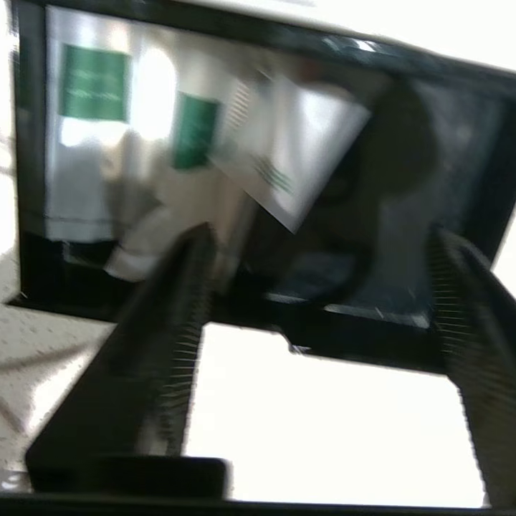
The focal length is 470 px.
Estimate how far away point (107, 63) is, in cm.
19.2
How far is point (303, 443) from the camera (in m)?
0.295
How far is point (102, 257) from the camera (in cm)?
24.0
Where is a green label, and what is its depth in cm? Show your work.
Position in the image: (93, 74)
Edge pixels: (92, 119), (96, 50)
Apparent size = sqrt((96 - 92)**2 + (119 - 50)**2) = 69 px
Real size ~ 2.8 cm
Distance = focal length * real size / apparent size = 470 * 2.8 / 69 = 19.1 cm
